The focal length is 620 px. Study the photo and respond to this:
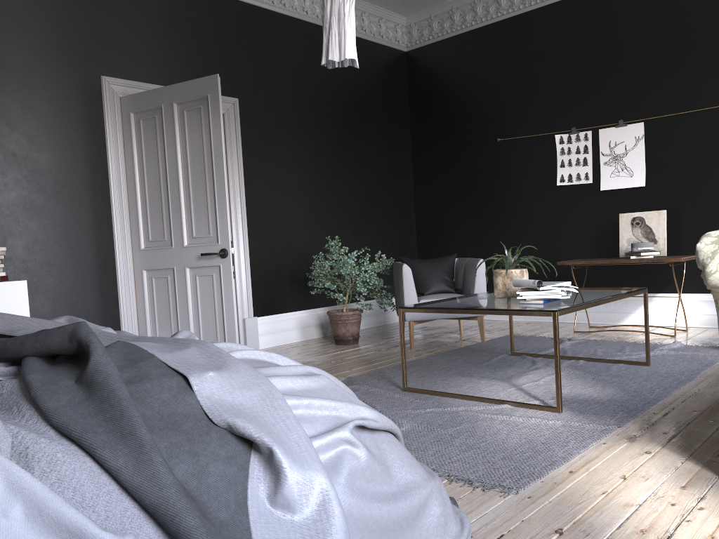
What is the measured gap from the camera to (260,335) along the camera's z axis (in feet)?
20.9

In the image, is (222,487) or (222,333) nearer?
(222,487)

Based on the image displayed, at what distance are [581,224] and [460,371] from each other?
3042mm

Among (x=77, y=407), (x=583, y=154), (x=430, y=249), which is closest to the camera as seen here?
(x=77, y=407)

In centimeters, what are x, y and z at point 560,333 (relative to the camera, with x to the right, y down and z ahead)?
(202, 51, 624)

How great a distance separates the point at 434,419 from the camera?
3392 millimetres

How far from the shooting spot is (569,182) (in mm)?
6850

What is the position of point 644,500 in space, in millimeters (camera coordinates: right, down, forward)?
(1021, 780, 2226)

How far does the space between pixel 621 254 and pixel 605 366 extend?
2102mm

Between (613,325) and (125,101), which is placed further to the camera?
(613,325)

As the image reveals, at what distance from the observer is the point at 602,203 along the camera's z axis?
261 inches

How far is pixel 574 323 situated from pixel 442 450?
3.80 m

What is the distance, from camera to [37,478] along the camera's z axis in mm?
1162

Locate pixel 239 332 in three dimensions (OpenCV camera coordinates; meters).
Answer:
(-1.20, 0.50, 6.23)

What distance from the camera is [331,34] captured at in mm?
2972

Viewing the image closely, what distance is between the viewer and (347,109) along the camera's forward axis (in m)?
7.38

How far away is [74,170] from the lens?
503cm

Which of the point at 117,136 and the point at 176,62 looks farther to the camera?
the point at 176,62

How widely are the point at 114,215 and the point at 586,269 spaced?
4.59 meters

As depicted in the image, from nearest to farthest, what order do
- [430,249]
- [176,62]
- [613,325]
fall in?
[176,62]
[613,325]
[430,249]

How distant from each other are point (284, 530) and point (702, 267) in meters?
1.69

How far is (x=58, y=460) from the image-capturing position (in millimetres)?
1193

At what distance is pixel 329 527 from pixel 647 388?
3.06m
